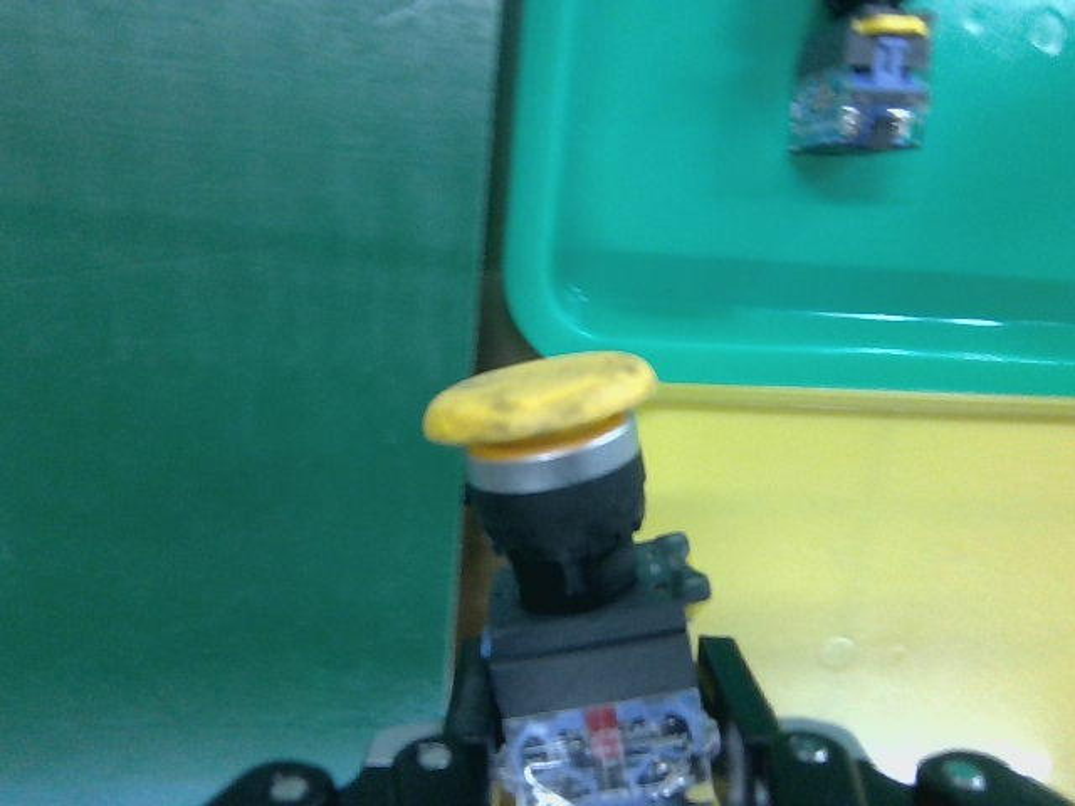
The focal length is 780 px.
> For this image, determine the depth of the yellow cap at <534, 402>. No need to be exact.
13 cm
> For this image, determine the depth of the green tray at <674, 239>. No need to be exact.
27 cm
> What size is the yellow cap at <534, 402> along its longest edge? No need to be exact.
4 cm
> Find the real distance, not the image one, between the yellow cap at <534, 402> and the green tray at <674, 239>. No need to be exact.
17 cm
